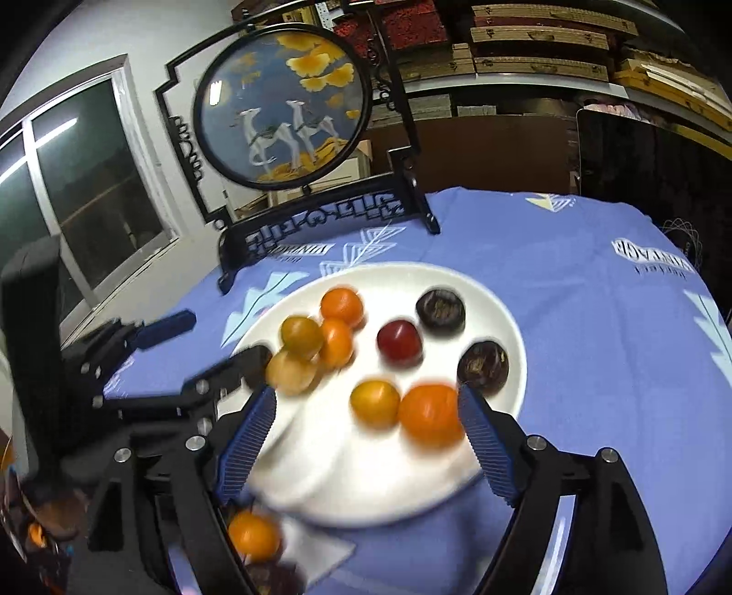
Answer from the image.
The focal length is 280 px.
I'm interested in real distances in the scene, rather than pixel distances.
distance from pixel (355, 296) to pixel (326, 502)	0.180m
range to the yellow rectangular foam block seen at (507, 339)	No yellow rectangular foam block in view
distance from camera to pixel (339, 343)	0.234m
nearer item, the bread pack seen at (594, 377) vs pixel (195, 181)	Not in view
